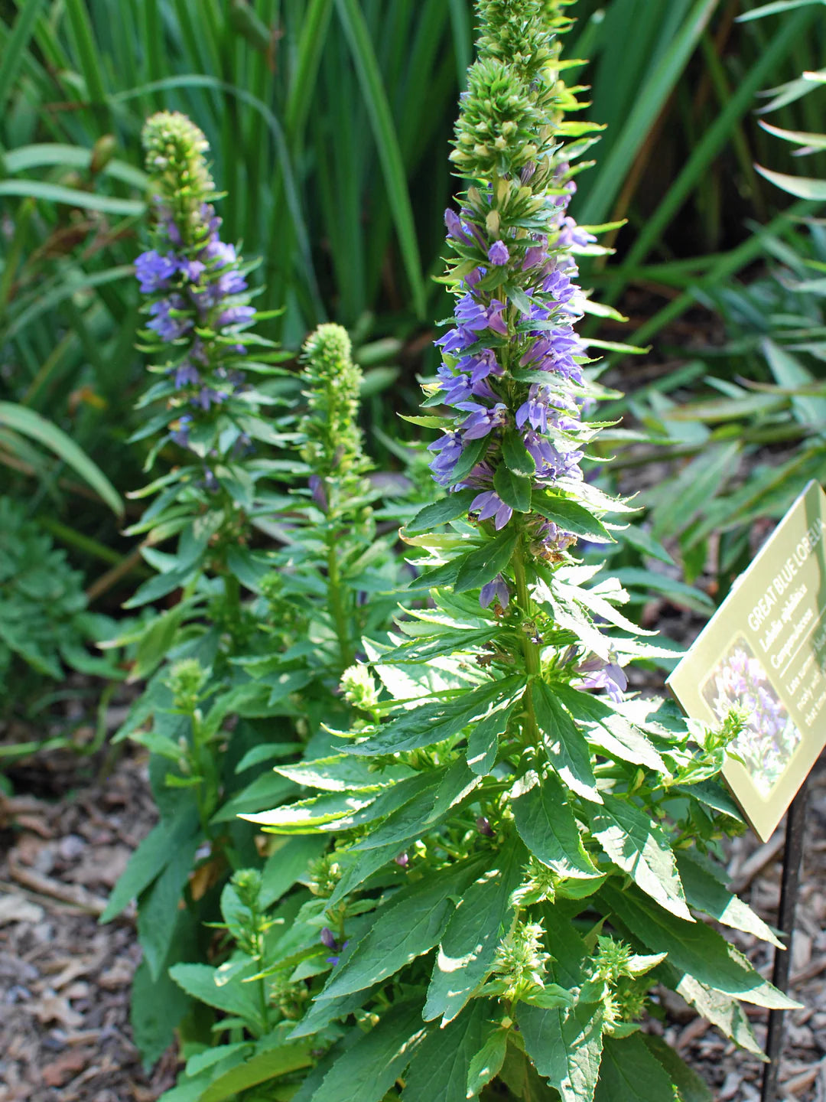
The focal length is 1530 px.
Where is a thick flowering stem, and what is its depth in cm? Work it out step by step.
Position in the image: (335, 467)
Edge pixels: (328, 325), (345, 666)
Size in the image = √((345 - 328)² + (666 - 325)²) = 341 px
Physical size ≈ 16.2 cm
Distance from the camera = focal length · physical size / size in the image = 1530 · 16.2 / 341 = 72.7 cm
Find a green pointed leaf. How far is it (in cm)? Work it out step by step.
Position in the image: (693, 949)
Edge pixels: (600, 891), (794, 1009)
Size in the image = √((794 - 600)² + (1009 - 891)²) = 227 px
Physical size ≈ 8.9 cm
Distance from the camera = focal length · physical size / size in the image = 1530 · 8.9 / 227 = 60.0 cm
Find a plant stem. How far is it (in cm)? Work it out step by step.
Position in the image: (527, 640)
Edge pixels: (520, 537), (535, 744)
Size in the image = √((535 - 520)² + (744 - 537)²) = 208 px
Physical size ≈ 8.1 cm
Distance from the camera = focal length · physical size / size in the image = 1530 · 8.1 / 208 = 59.6 cm
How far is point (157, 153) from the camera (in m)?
0.771
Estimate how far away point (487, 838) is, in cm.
63.5
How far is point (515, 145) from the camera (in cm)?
54.6
